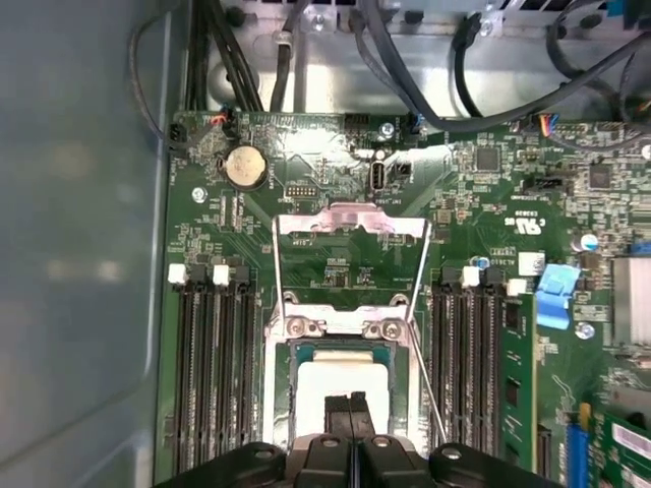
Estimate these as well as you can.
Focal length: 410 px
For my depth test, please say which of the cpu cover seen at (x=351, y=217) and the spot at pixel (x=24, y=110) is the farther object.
the cpu cover seen at (x=351, y=217)
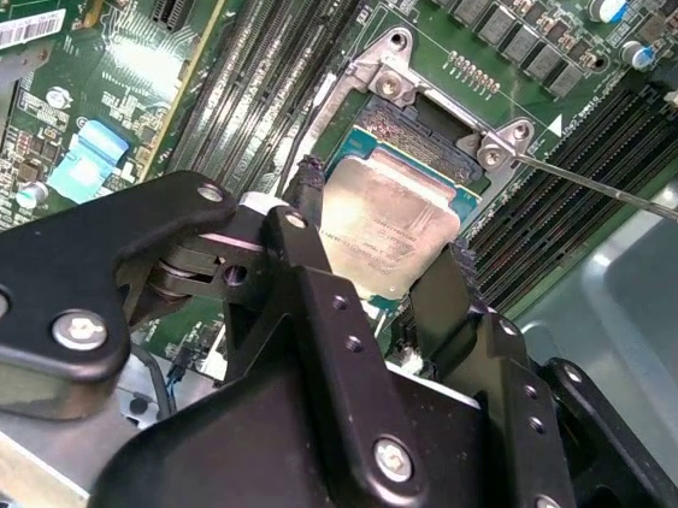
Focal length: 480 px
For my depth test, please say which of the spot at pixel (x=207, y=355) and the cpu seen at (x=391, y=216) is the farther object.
the spot at pixel (x=207, y=355)
